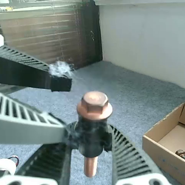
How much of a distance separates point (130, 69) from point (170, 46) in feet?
0.68

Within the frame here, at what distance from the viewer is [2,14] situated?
1.908 ft

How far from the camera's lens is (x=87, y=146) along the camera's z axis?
0.11 meters

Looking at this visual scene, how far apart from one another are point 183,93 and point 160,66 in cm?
12.9

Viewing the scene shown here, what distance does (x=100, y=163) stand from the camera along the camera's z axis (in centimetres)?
32.6

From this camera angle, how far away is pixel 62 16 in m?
0.70

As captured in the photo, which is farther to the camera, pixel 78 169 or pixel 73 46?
pixel 73 46

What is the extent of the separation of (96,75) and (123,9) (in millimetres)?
263

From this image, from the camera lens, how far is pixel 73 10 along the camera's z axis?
713mm

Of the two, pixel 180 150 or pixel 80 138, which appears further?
pixel 180 150

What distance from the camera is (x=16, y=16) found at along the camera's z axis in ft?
1.99

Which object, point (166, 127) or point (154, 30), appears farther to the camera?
point (154, 30)

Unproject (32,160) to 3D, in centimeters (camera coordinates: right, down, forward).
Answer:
(-2.8, 3.2, 8.4)

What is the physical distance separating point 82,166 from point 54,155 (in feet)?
0.85

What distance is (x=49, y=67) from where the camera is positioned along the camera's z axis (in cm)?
14.0

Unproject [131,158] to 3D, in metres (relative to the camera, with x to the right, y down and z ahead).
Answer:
(0.020, 0.033, 0.087)

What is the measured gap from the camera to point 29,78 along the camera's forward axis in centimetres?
14.3
